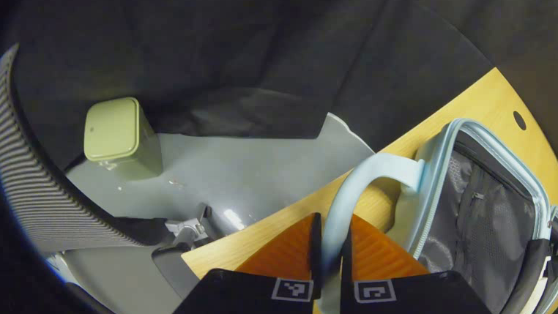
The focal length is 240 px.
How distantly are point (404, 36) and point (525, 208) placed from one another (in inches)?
24.92

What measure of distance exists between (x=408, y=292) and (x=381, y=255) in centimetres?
3.4

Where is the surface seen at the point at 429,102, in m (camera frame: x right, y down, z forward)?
(0.483, -0.191, 0.624)

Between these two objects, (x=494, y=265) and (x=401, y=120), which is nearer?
(x=494, y=265)

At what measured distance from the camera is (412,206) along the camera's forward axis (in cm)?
15.9

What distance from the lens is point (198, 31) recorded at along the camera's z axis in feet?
1.35

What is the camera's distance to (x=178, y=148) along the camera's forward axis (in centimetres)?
93.1

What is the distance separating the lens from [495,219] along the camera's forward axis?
164 mm

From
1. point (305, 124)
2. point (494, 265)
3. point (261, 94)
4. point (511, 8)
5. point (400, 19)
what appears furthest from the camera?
point (305, 124)

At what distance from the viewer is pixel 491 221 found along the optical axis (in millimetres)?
164

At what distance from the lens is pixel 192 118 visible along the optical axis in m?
0.82

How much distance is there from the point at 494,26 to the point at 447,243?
1.991ft

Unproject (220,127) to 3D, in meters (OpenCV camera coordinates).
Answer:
(-0.230, -0.121, 0.890)

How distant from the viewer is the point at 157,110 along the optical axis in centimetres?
71.3

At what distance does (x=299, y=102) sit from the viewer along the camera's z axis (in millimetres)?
813

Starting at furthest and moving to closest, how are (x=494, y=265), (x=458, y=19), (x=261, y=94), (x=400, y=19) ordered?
(x=261, y=94), (x=400, y=19), (x=458, y=19), (x=494, y=265)

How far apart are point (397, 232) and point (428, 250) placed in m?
0.04

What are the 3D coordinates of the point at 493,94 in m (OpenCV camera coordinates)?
(0.452, -0.137, 0.327)

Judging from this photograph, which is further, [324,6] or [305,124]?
[305,124]

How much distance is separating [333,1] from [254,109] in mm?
487

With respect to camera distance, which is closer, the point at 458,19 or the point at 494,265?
the point at 494,265

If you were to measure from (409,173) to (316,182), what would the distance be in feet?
2.67

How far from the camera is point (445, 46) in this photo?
45.8 centimetres
